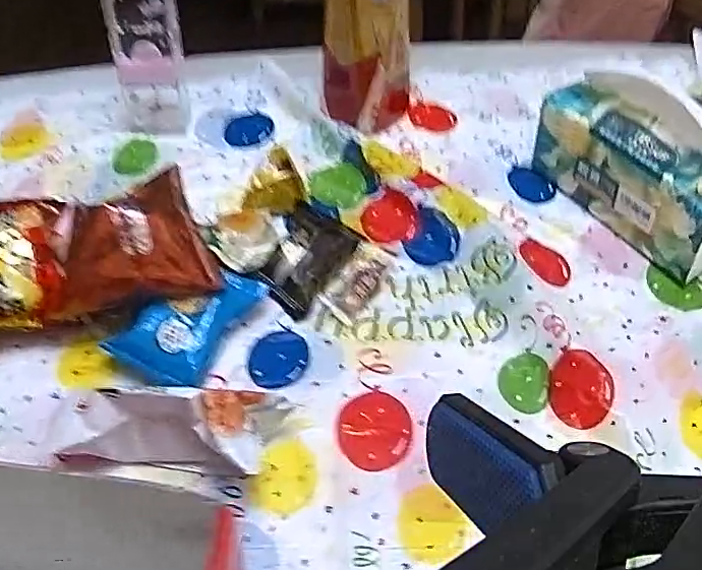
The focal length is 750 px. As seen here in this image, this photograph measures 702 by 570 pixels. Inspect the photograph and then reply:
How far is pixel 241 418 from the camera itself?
0.385m

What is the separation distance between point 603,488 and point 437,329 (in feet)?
1.296

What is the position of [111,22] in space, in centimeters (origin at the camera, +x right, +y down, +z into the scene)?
(-18.0, -20.2, 54.0)

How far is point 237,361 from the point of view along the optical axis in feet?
1.500

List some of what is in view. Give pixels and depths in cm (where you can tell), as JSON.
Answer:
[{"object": "pale crumpled packet", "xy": [184, 429], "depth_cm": 38.0}, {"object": "clear case", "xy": [145, 48]}, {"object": "blue packet", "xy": [184, 332], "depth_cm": 43.9}, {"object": "orange drink bottle", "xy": [364, 12], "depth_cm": 54.0}, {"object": "dark red bag", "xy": [138, 246], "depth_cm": 43.2}, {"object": "tissue box", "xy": [642, 175], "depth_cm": 49.6}]

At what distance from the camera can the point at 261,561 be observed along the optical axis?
1.217ft

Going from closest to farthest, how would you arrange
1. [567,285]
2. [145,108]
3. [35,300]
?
[35,300] → [567,285] → [145,108]

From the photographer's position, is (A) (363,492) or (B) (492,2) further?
(B) (492,2)

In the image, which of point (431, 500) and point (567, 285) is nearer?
point (431, 500)

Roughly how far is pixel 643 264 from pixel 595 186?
0.219ft

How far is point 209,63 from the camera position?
2.287ft

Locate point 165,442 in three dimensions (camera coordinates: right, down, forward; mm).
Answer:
(-95, 84, 386)

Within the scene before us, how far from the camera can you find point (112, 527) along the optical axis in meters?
0.307

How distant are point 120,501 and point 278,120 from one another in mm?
410

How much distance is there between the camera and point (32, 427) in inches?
16.33

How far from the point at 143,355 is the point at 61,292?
0.213ft

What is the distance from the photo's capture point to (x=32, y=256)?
0.446 meters

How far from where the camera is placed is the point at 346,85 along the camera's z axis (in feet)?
1.931
